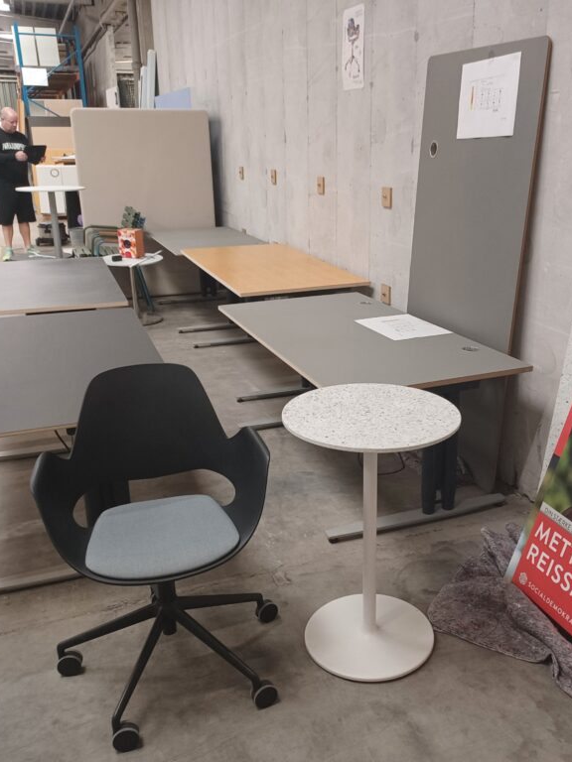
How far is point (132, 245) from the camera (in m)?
6.013
